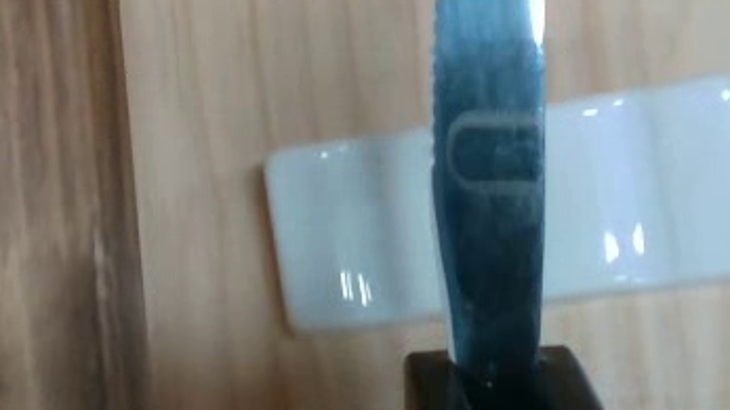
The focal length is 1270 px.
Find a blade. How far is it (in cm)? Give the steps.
Position in the image: (489, 9)
Opposite edges: (434, 75), (543, 75)
Size in the image = 543 - 434 = 109 px
Real size ~ 1.5 cm
Distance = focal length * real size / size in the image = 1270 * 1.5 / 109 = 17.5 cm
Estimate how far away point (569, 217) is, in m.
0.272
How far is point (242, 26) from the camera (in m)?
0.310
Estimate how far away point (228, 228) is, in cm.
30.6
